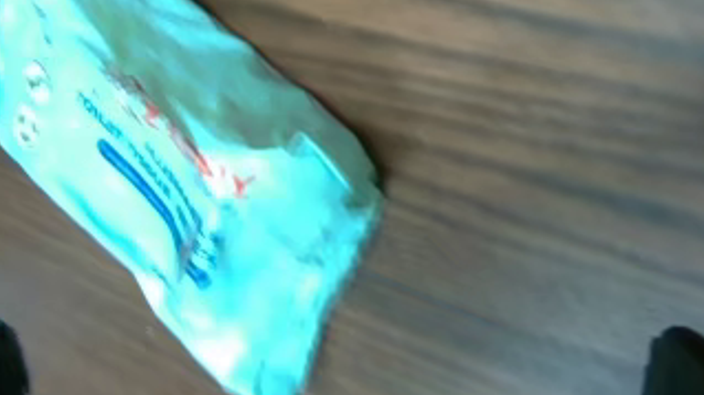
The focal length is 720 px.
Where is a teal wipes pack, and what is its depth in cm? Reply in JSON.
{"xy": [188, 155], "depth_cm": 15.3}
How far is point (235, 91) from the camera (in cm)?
15.9
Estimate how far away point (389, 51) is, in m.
0.154
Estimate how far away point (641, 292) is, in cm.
13.4
